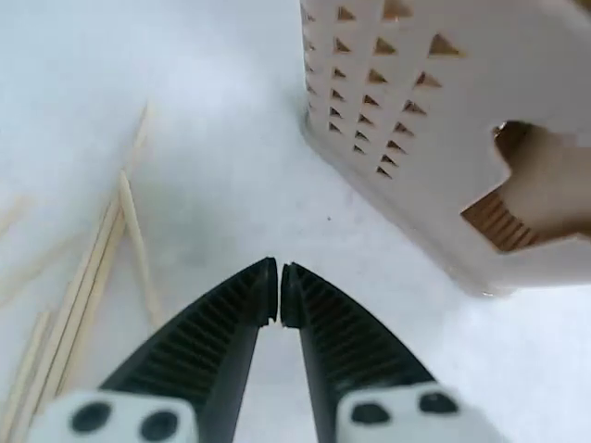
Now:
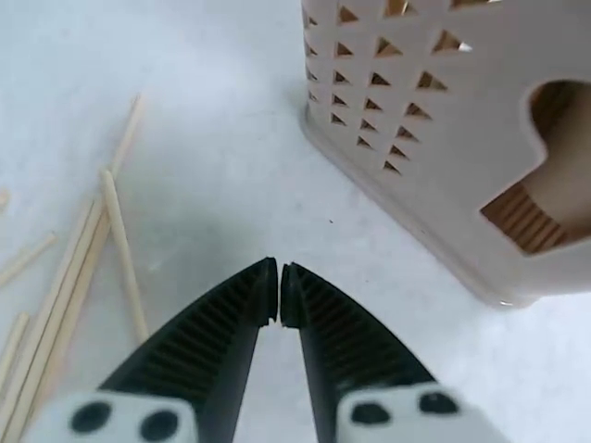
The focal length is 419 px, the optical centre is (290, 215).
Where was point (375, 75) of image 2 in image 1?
[366, 96]
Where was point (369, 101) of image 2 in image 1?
[361, 116]
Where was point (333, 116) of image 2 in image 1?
[331, 124]
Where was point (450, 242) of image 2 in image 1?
[437, 239]
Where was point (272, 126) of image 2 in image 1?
[274, 131]
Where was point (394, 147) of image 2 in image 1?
[385, 156]
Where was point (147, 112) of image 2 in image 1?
[156, 118]
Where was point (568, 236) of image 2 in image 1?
[539, 237]
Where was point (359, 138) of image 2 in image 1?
[354, 146]
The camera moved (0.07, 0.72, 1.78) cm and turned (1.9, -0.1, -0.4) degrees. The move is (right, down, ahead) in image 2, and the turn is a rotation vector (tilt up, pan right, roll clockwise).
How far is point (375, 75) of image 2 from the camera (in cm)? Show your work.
Same point in image 1: (366, 96)
Lens distortion: small
Corrected for the turn = (366, 96) rotated by (-1.9, 0.1, 0.4) degrees = (367, 111)
Parallax in y = 111 - 75 = 36 px
Pixels from centre = 111 - 215 = -104 px
Depth = (focal length · move down - pixels from centre · move ahead) / parallax = (419 · 0.72 - (-104) · 1.78) / 36 = (301.68 - (-185.12)) / 36 = 486.8 / 36 = 13.5 cm
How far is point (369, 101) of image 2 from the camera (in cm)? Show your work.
Same point in image 1: (361, 116)
Lens distortion: small
Corrected for the turn = (361, 116) rotated by (-1.9, 0.1, 0.4) degrees = (362, 131)
Parallax in y = 131 - 101 = 30 px
Pixels from centre = 131 - 215 = -84 px
Depth = (focal length · move down - pixels from centre · move ahead) / parallax = (419 · 0.72 - (-84) · 1.78) / 30 = (301.68 - (-149.52)) / 30 = 451.2 / 30 = 15.0 cm
